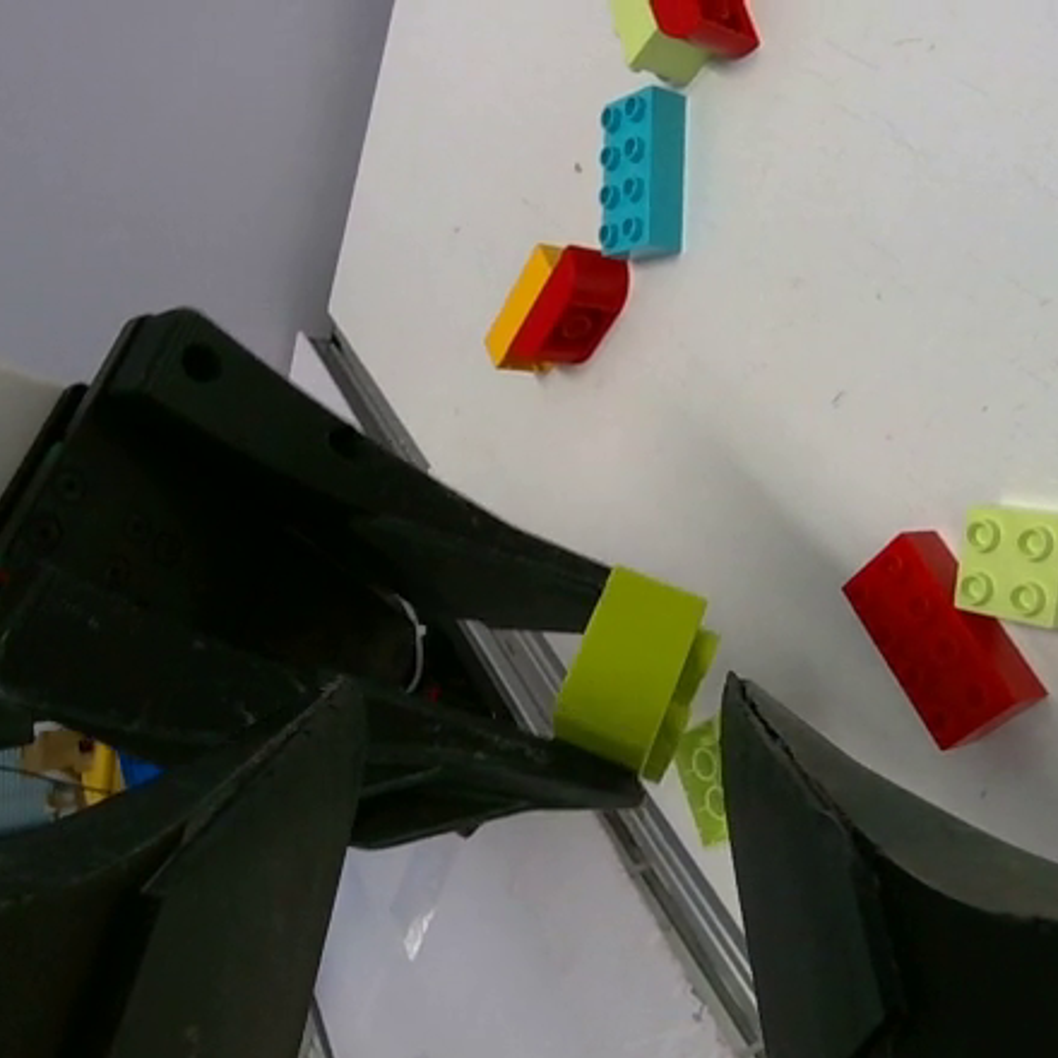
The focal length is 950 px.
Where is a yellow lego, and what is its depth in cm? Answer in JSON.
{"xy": [1027, 559], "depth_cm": 26.6}
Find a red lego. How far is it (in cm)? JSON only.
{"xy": [958, 667], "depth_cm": 28.6}
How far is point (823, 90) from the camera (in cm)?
33.5
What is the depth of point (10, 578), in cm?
16.3
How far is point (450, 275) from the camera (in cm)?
56.3
